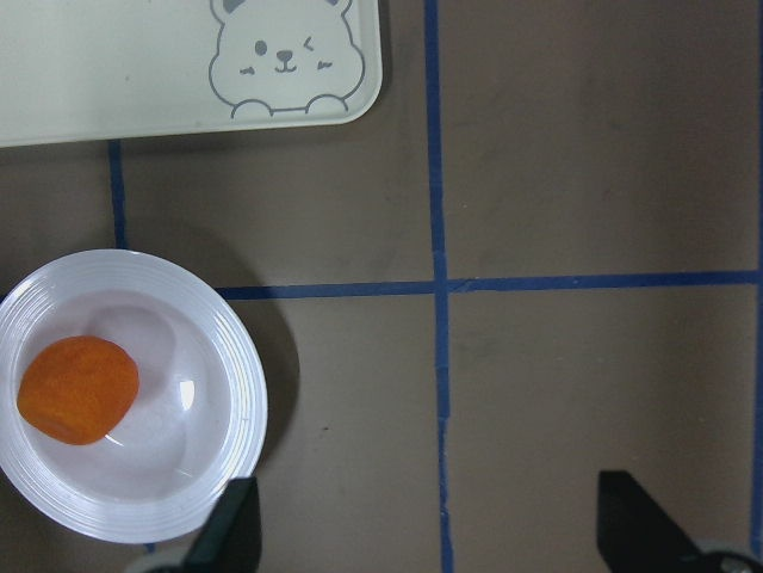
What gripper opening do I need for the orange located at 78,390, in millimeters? Best guess: 72mm.
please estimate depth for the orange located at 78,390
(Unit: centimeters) Approximately 37.8cm.
